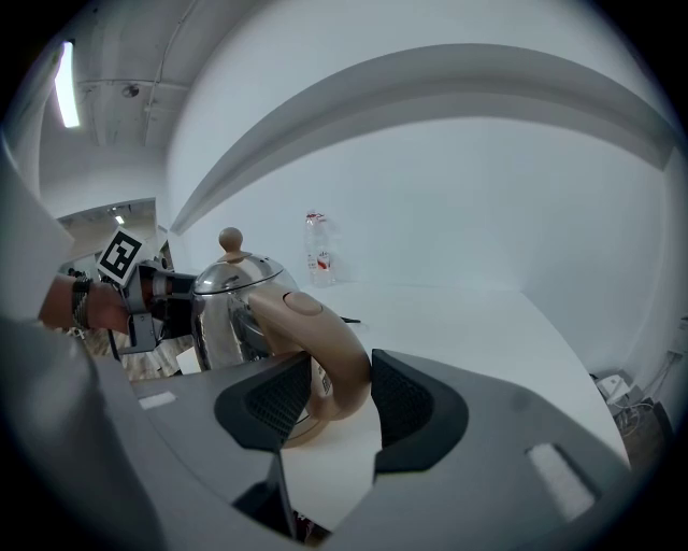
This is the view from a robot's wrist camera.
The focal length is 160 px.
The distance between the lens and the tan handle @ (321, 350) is 0.084 meters.
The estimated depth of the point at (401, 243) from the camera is 0.542 meters.
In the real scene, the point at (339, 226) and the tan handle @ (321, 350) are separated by 0.598 meters, point to point.
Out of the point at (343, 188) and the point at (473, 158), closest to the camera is the point at (473, 158).
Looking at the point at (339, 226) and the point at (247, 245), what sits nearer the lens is the point at (339, 226).
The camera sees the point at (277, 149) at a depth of 0.662 meters.
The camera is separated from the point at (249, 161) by 0.774 meters.
